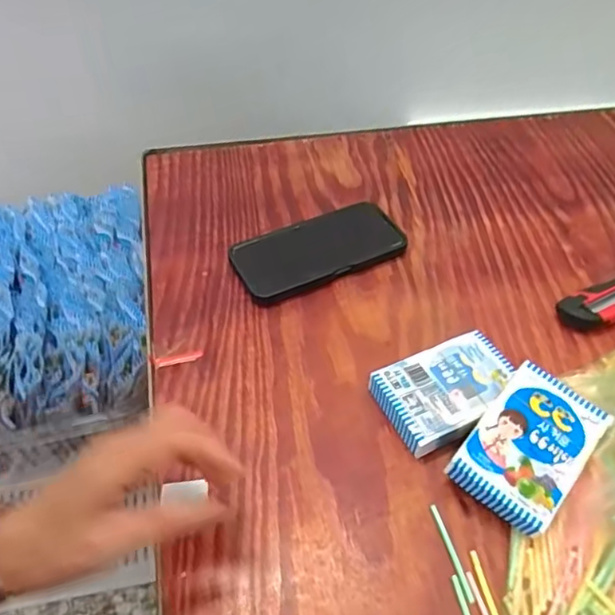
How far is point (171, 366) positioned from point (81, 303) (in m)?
0.171

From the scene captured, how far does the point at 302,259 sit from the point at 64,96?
253mm

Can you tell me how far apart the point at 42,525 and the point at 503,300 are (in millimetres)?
413

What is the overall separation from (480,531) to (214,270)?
328 millimetres

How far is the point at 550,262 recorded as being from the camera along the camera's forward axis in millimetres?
570

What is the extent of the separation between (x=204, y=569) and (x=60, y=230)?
1.564 feet

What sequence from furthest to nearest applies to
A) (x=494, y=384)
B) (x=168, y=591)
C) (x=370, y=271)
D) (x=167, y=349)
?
1. (x=370, y=271)
2. (x=167, y=349)
3. (x=494, y=384)
4. (x=168, y=591)

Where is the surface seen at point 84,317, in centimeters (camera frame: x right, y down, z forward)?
(-22.6, 1.0, 57.8)

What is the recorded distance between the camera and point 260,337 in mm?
499

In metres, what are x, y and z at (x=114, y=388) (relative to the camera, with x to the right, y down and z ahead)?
(-0.179, 0.076, 0.531)

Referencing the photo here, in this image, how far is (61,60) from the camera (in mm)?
431

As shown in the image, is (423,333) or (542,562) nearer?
(542,562)

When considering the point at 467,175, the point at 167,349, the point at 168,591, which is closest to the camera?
the point at 168,591

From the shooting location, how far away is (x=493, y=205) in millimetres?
623

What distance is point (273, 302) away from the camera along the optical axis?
1.713ft

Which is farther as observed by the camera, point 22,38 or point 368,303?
point 368,303

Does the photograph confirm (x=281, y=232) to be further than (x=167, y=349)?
Yes

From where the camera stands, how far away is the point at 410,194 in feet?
2.085

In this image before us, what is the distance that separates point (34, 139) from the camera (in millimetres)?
559

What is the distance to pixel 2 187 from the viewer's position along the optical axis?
0.679 meters

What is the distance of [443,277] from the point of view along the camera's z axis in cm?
54.9

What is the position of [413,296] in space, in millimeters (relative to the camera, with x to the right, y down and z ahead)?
(99, -10, 533)

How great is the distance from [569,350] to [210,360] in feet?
1.013
